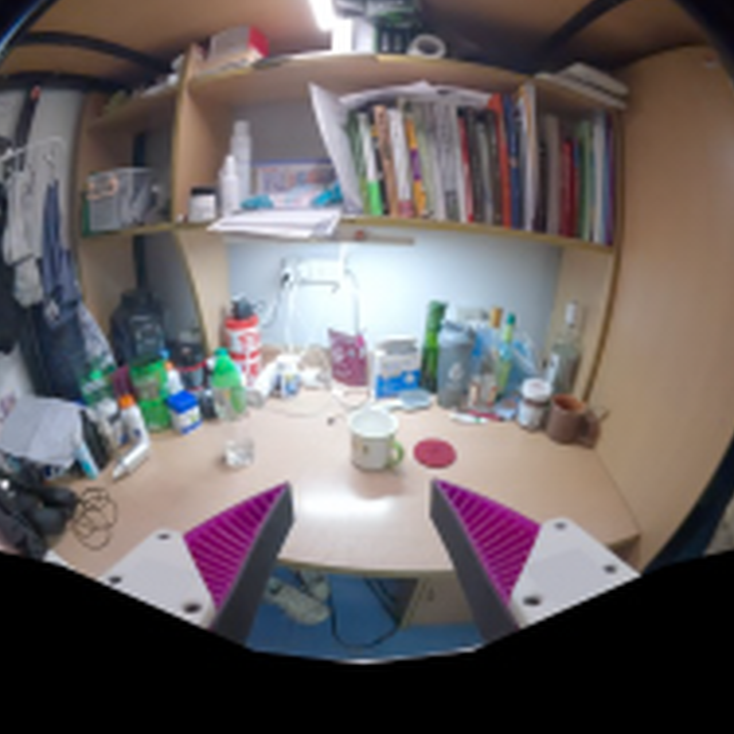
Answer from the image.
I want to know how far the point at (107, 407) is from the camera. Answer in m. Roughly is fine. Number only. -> 0.58
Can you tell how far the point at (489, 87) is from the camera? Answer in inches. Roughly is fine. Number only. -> 20
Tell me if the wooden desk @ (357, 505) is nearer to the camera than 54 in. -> yes
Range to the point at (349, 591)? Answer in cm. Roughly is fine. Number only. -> 110
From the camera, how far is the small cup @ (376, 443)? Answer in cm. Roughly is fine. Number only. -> 62
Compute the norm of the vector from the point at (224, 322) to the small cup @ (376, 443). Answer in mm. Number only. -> 592
